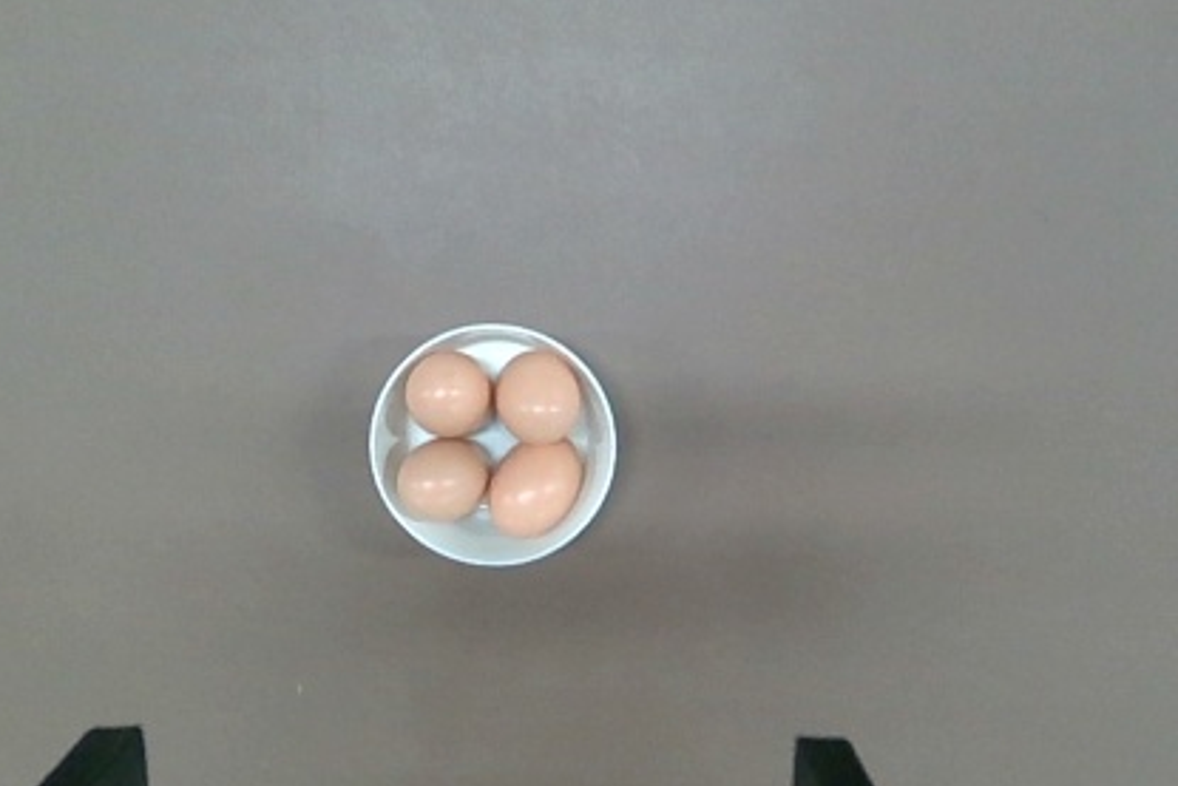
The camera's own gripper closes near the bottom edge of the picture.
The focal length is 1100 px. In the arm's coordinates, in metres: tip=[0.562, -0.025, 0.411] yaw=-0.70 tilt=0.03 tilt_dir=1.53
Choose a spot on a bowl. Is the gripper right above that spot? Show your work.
Bowl: pixel (495, 446)
Where the gripper would land: (534, 412)
Error right in the picture ≈ -0.021 m
Error up in the picture ≈ -0.022 m
Picture right, in the arm's axes = (cos(yaw), sin(yaw)) = (cos(-0.70), sin(-0.70)) = (0.765, -0.644)
Picture up, in the arm's axes = (-sin(yaw), cos(yaw)) = (0.644, 0.765)
Move = error right × picture right + error up × picture up = -0.021 × (0.765, -0.644) + (-0.022) × (0.644, 0.765) = (-0.030, -0.003) m
New position = tip + move = (0.562, -0.025) + (-0.030, -0.003) = (0.532, -0.028) m
Length of the move = √((-0.030)² + (-0.003)²) = 0.030 m
Lined up (within 0.02 m)? 0.030 ≥ 0.02, so no
